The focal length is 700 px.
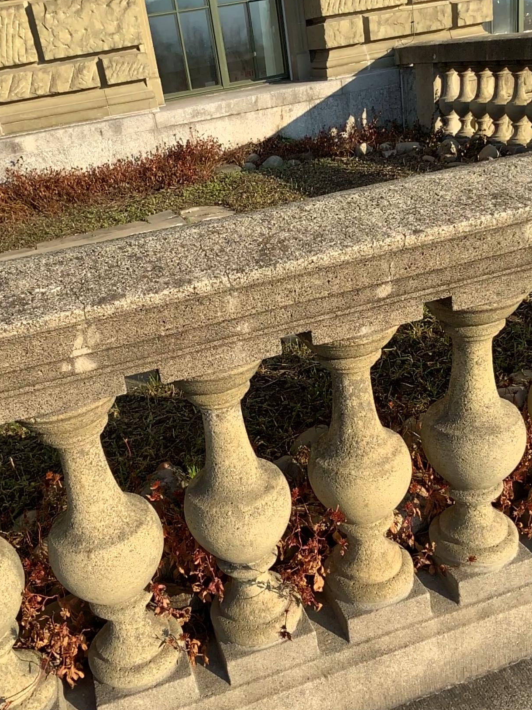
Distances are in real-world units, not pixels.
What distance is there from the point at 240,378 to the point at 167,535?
0.57 m

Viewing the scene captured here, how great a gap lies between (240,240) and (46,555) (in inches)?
27.2

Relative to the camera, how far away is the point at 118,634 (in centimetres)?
132

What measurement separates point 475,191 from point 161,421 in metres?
1.27

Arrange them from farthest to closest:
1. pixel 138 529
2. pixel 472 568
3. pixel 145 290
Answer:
pixel 472 568
pixel 138 529
pixel 145 290

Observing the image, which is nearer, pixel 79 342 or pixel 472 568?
pixel 79 342

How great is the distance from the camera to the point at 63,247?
110cm

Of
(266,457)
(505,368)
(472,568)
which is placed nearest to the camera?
(472,568)

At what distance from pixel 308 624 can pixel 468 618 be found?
0.35m

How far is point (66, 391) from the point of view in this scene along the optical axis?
41.2 inches

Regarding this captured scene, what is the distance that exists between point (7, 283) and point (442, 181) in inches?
28.5

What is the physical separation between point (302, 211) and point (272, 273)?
0.20m

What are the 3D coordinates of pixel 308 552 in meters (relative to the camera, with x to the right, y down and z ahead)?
(0.09, 0.41, 1.44)

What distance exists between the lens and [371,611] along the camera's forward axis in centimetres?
142

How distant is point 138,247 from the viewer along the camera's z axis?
106 centimetres

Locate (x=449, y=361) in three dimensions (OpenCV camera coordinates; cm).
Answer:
(36, 1, 135)

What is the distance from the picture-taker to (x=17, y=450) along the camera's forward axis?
218 cm

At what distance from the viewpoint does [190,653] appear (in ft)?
4.48

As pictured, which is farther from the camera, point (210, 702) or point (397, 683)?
point (397, 683)

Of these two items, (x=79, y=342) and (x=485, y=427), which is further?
(x=485, y=427)

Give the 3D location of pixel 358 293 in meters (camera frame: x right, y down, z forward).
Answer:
(0.14, -0.10, 1.09)

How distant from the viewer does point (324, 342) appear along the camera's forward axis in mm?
1181

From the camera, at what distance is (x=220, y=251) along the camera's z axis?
1.02 meters
